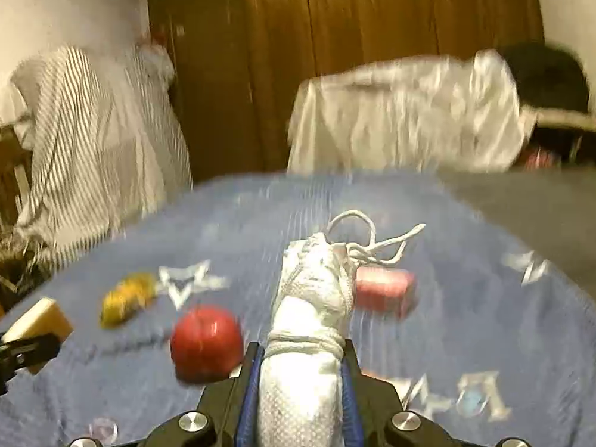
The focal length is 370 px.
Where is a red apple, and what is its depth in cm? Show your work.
Pixel: (205, 340)
Edge pixels: (170, 349), (242, 338)
Apparent size = sqrt((242 - 170)^2 + (349 - 338)^2) = 73 px
Physical size ≈ 6.8 cm
Depth = focal length * physical size / apparent size = 370 * 6.8 / 73 = 34.5 cm
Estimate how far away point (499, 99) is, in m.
1.380
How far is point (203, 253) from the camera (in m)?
0.668
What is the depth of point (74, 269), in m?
0.657
